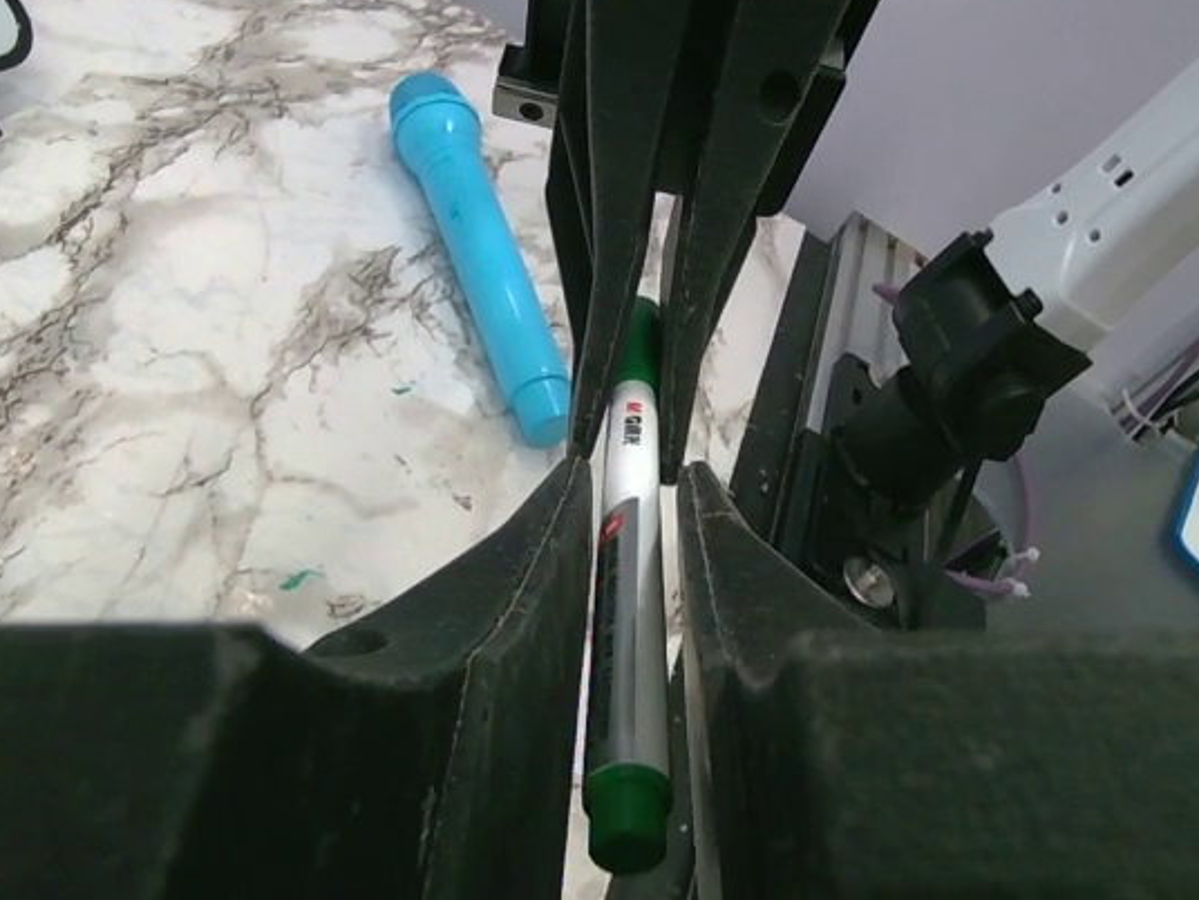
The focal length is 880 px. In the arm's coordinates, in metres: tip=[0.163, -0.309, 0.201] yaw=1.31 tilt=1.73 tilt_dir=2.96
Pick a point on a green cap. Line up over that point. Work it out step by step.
Green cap: pixel (625, 798)
Where the gripper would land: (634, 484)
Offset right in the picture: about -0.005 m
Offset up in the picture: about -0.059 m
Picture right, in the arm's axes = (cos(yaw), sin(yaw)) = (cos(1.31), sin(1.31)) = (0.258, 0.966)
Picture up, in the arm's axes = (-sin(yaw), cos(yaw)) = (-0.966, 0.258)
Move = offset right * picture right + offset up * picture up = -0.005 * (0.258, 0.966) + (-0.059) * (-0.966, 0.258) = (0.056, -0.020) m
New position = tip + move = (0.163, -0.309) + (0.056, -0.020) = (0.219, -0.329) m
Length of the move = sqrt(0.056^2 + (-0.020)^2) = 0.059 m
Lined up already (within 0.02 m)? 0.059 >= 0.02, so no
